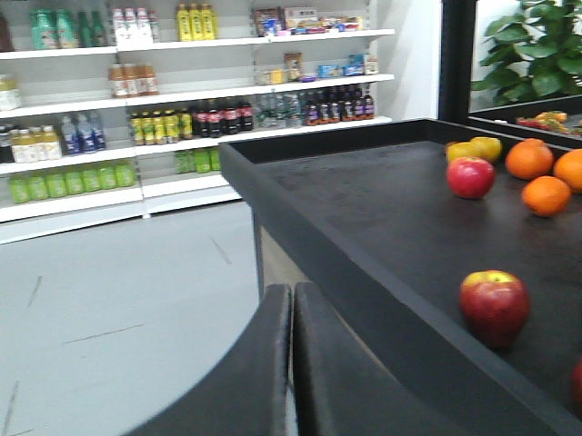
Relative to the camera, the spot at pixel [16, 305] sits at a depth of 194.1 cm.
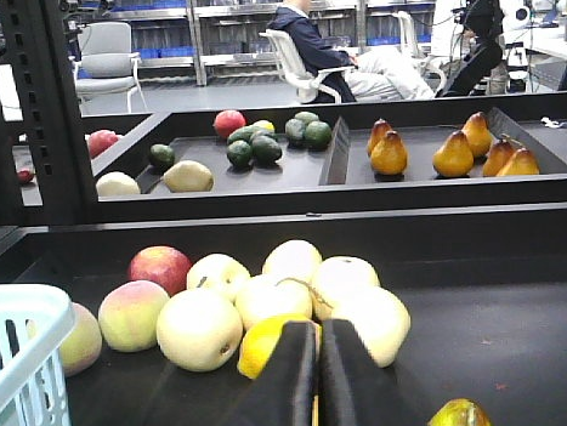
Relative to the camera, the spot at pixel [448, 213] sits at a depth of 79.9 cm.
